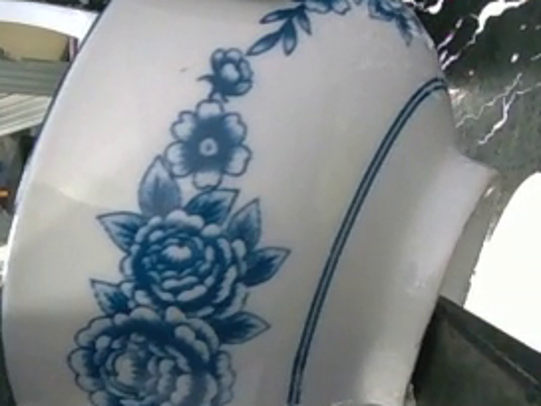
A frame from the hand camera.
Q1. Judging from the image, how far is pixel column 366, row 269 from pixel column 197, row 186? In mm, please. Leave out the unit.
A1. 30

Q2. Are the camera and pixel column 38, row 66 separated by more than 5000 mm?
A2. No.

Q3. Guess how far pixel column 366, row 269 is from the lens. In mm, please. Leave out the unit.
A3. 120

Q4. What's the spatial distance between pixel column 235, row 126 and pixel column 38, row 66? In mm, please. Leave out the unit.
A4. 2514

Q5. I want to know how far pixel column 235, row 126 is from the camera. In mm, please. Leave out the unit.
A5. 111

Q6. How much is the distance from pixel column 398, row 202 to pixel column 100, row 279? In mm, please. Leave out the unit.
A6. 47

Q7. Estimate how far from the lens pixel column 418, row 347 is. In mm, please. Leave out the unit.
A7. 128

